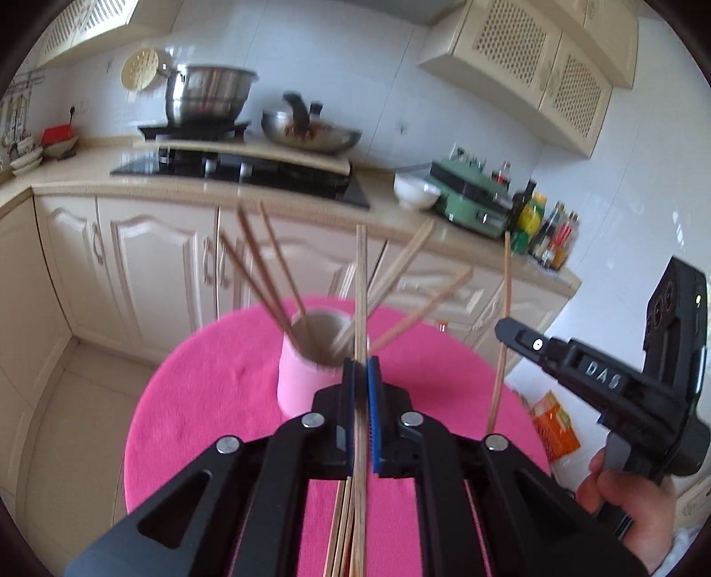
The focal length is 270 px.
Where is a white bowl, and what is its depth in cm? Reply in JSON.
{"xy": [416, 193], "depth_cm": 73.6}
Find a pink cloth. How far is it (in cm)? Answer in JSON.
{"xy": [216, 387], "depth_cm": 27.5}
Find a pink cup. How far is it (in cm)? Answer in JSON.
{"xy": [302, 375], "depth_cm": 23.2}
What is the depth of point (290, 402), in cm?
26.7
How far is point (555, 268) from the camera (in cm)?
87.5
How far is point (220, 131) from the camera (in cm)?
57.3
